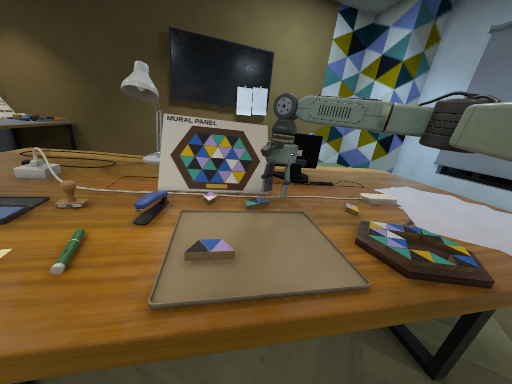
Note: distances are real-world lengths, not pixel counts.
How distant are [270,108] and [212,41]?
1109mm

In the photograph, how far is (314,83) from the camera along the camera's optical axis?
295.7 cm

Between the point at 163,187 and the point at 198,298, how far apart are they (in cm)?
50.2

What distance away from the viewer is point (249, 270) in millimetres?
371

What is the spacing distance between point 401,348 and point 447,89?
9.933ft

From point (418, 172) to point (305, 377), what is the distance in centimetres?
301.7

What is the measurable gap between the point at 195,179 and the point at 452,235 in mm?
900

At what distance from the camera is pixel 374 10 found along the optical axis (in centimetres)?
273.2

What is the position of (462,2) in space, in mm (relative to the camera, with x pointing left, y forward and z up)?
(-2462, 2277, 2260)

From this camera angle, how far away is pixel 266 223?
553mm

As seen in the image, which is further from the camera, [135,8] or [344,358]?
[135,8]

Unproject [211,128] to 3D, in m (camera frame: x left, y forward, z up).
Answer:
(0.181, 0.775, 0.258)

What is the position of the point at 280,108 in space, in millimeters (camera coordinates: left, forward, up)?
(-66, 515, 225)

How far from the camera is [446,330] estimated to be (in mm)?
1129

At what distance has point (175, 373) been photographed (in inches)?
31.60

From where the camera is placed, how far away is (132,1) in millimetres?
2109

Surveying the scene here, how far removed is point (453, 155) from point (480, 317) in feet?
7.881

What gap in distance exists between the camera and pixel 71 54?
6.995ft

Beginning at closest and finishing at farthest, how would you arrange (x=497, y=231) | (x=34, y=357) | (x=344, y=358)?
(x=34, y=357) → (x=497, y=231) → (x=344, y=358)

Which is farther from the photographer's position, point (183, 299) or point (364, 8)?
point (364, 8)

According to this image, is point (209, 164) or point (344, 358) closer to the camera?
point (209, 164)

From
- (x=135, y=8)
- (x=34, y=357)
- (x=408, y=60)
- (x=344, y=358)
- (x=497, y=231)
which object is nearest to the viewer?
(x=34, y=357)

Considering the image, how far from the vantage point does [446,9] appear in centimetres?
235.0
